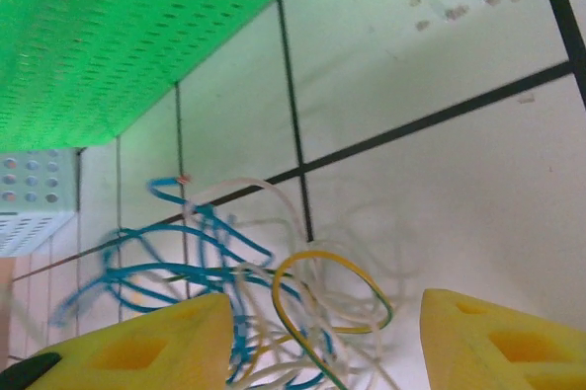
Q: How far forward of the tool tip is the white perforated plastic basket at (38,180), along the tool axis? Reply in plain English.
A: Roughly 0.236 m.
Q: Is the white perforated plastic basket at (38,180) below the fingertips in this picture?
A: No.
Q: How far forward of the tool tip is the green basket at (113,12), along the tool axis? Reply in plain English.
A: Something like 0.088 m.
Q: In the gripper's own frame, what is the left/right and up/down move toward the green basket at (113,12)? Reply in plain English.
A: To center the green basket at (113,12) on the tool axis, the gripper moves 0.079 m left and 0.060 m up.
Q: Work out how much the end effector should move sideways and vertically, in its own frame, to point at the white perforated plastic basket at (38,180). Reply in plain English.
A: Aligning the claw with the white perforated plastic basket at (38,180) in the gripper's frame takes 0.252 m left and 0.091 m down.
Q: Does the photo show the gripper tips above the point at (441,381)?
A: Yes.
